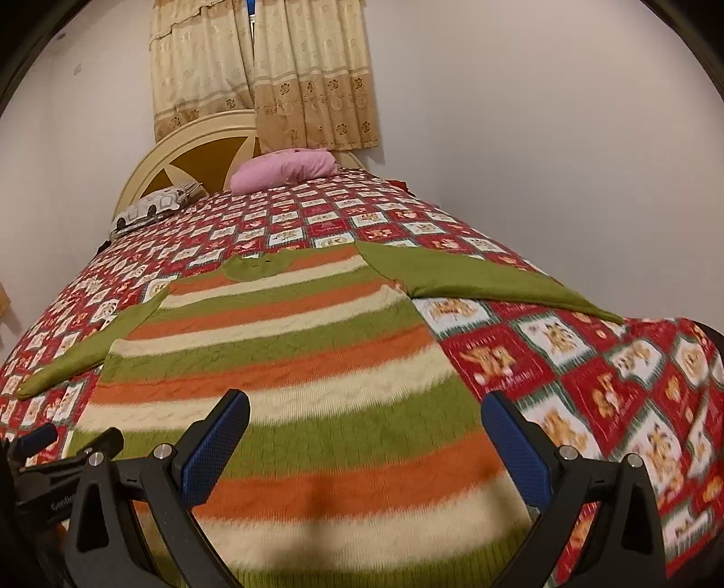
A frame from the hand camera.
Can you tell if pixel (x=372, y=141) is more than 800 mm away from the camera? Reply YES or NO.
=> YES.
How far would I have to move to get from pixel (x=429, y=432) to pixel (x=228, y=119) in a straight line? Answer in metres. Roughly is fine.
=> 1.94 m.
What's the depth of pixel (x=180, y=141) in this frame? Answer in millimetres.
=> 1254 mm.
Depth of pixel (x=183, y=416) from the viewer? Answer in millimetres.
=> 200 mm.
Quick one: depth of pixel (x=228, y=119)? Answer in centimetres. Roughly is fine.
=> 129 cm.
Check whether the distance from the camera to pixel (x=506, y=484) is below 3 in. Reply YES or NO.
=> NO.
